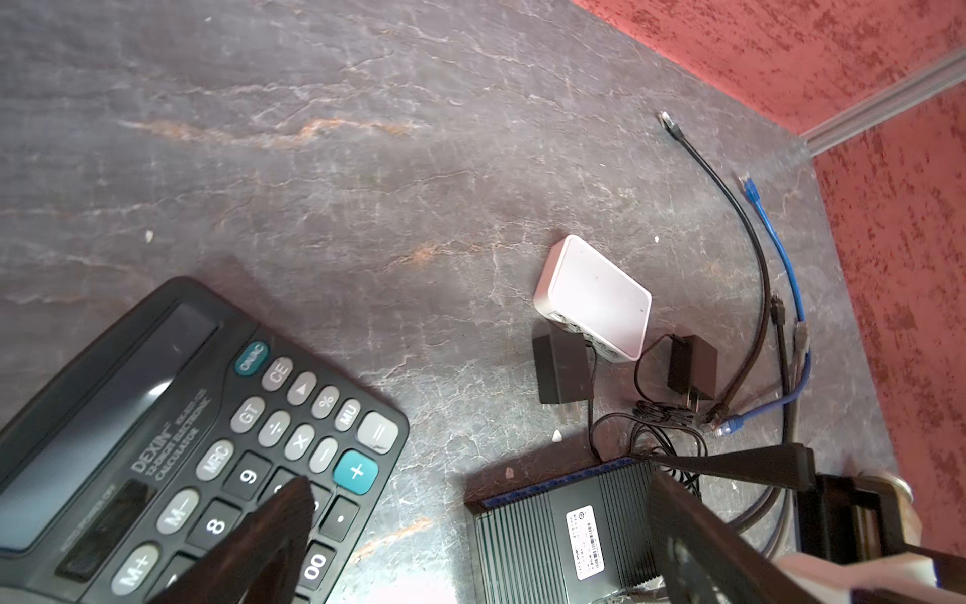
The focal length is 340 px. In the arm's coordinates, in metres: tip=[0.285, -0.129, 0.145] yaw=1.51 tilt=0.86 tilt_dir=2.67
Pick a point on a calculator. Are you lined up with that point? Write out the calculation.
Calculator: pixel (210, 418)
Where the gripper would land, going straight down: (389, 453)
Offset right in the picture ≈ -0.086 m
Offset up in the picture ≈ 0.019 m
Picture right, in the arm's axes = (cos(yaw), sin(yaw)) = (cos(1.51), sin(1.51)) = (0.061, 0.998)
Picture up, in the arm's axes = (-sin(yaw), cos(yaw)) = (-0.998, 0.061)
Move = offset right × picture right + offset up × picture up = -0.086 × (0.061, 0.998) + 0.019 × (-0.998, 0.061) = (-0.024, -0.085) m
Goal = tip + move = (0.285, -0.129) + (-0.024, -0.085) = (0.261, -0.214) m
Length of the move = √((-0.024)² + (-0.085)²) = 0.088 m
Lined up (within 0.02 m)? 0.088 ≥ 0.02, so no
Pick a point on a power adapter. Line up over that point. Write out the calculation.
Power adapter: pixel (562, 368)
Where the gripper would land, going straight down: (389, 453)
Offset right in the picture ≈ 0.121 m
Offset up in the picture ≈ 0.049 m
Picture right, in the arm's axes = (cos(yaw), sin(yaw)) = (cos(1.51), sin(1.51)) = (0.061, 0.998)
Picture up, in the arm's axes = (-sin(yaw), cos(yaw)) = (-0.998, 0.061)
Move = offset right × picture right + offset up × picture up = 0.121 × (0.061, 0.998) + 0.049 × (-0.998, 0.061) = (-0.042, 0.124) m
Goal = tip + move = (0.285, -0.129) + (-0.042, 0.124) = (0.243, -0.005) m
Length of the move = √((-0.042)² + 0.124²) = 0.131 m
Lined up before moving (within 0.02 m)? 0.131 ≥ 0.02, so no
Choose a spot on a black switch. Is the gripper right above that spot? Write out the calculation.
Black switch: pixel (554, 539)
Where the gripper would land, going straight down: (389, 453)
Offset right in the picture ≈ 0.104 m
Offset up in the picture ≈ -0.051 m
Picture right, in the arm's axes = (cos(yaw), sin(yaw)) = (cos(1.51), sin(1.51)) = (0.061, 0.998)
Picture up, in the arm's axes = (-sin(yaw), cos(yaw)) = (-0.998, 0.061)
Move = offset right × picture right + offset up × picture up = 0.104 × (0.061, 0.998) + (-0.051) × (-0.998, 0.061) = (0.057, 0.101) m
Goal = tip + move = (0.285, -0.129) + (0.057, 0.101) = (0.342, -0.028) m
Length of the move = √(0.057² + 0.101²) = 0.116 m
Lined up (within 0.02 m)? 0.116 ≥ 0.02, so no
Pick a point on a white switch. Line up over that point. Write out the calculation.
White switch: pixel (596, 298)
Where the gripper would land, going straight down: (389, 453)
Offset right in the picture ≈ 0.164 m
Offset up in the picture ≈ 0.106 m
Picture right, in the arm's axes = (cos(yaw), sin(yaw)) = (cos(1.51), sin(1.51)) = (0.061, 0.998)
Picture up, in the arm's axes = (-sin(yaw), cos(yaw)) = (-0.998, 0.061)
Move = offset right × picture right + offset up × picture up = 0.164 × (0.061, 0.998) + 0.106 × (-0.998, 0.061) = (-0.096, 0.170) m
Goal = tip + move = (0.285, -0.129) + (-0.096, 0.170) = (0.189, 0.041) m
Length of the move = √((-0.096)² + 0.170²) = 0.195 m
Lined up before moving (within 0.02 m)? 0.195 ≥ 0.02, so no
